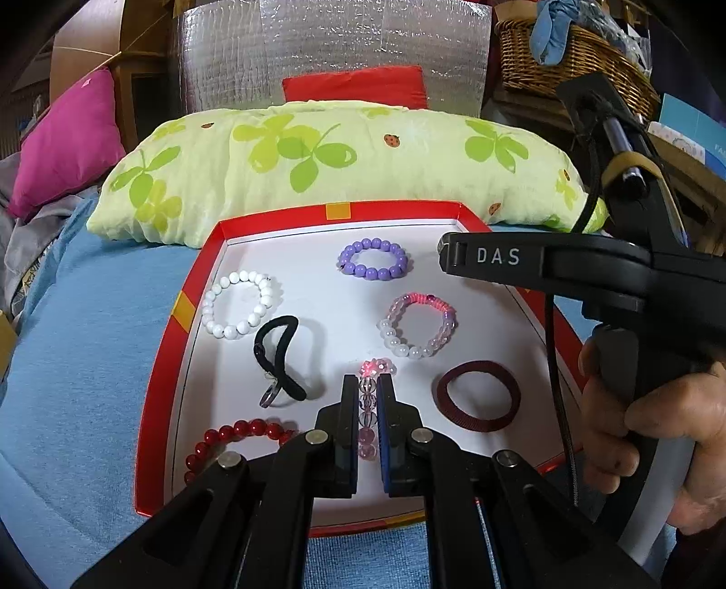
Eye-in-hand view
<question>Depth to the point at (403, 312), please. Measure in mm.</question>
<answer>About 195 mm.</answer>
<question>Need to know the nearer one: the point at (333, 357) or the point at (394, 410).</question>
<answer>The closer one is the point at (394, 410).</answer>
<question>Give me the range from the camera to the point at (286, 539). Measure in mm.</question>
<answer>That's 40 mm.</answer>
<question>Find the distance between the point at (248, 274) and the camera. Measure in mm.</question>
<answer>The point at (248, 274) sits about 217 mm away.</answer>
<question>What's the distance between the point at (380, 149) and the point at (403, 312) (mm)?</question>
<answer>It comes to 195 mm.</answer>
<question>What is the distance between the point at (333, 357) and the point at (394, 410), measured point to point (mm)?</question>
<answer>Approximately 82 mm.</answer>
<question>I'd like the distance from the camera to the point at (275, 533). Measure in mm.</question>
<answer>It's about 41 mm away.</answer>
